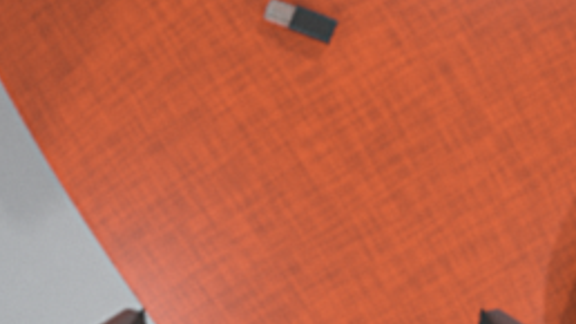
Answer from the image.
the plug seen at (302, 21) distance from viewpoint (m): 0.29
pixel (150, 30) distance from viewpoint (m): 0.31
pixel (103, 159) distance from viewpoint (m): 0.32
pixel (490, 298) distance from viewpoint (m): 0.31
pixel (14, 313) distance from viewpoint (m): 1.08
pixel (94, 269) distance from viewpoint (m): 1.06
